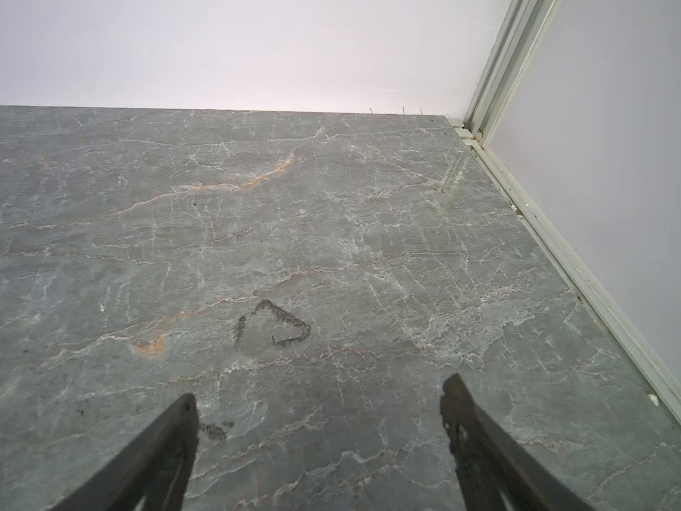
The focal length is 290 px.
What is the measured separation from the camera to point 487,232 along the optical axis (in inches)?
10.52

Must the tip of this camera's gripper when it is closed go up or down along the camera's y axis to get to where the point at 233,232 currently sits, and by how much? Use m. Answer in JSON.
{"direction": "up", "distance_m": 0.066}

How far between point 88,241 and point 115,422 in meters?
0.139

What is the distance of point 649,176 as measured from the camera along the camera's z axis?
0.850ft

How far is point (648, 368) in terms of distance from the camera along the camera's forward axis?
0.256 metres

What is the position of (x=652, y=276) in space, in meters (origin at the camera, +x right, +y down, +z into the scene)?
(0.265, 0.016, 0.261)

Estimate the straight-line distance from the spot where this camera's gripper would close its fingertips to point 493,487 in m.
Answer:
0.050

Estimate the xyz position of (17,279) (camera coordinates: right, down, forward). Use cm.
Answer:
(-22.7, 1.5, 18.8)

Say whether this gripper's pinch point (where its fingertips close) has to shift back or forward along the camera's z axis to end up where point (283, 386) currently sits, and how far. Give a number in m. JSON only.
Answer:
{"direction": "forward", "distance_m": 0.072}

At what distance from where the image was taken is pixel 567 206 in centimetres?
33.0

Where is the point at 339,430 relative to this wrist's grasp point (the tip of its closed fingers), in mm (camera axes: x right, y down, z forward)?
(6, 41, 63)

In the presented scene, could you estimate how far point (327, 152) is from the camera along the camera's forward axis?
1.056 ft

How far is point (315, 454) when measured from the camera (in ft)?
0.493

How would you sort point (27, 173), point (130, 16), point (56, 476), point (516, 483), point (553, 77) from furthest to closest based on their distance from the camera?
point (553, 77)
point (130, 16)
point (27, 173)
point (56, 476)
point (516, 483)

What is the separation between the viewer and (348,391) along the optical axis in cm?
17.1

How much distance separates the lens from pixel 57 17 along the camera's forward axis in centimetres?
28.8

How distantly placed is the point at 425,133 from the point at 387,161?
0.291 ft

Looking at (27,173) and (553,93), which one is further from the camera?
(553,93)

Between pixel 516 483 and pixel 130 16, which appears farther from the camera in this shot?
pixel 130 16

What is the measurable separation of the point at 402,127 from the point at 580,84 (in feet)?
0.598

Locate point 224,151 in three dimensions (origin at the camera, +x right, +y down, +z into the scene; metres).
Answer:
(-0.127, -0.108, 0.305)

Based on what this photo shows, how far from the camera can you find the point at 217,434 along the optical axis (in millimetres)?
150

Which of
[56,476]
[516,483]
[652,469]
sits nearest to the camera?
[516,483]

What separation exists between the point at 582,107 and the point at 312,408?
0.377m

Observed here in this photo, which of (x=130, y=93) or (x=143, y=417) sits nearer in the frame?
(x=143, y=417)

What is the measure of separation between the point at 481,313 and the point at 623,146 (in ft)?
0.707

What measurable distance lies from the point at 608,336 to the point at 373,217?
18.6 centimetres
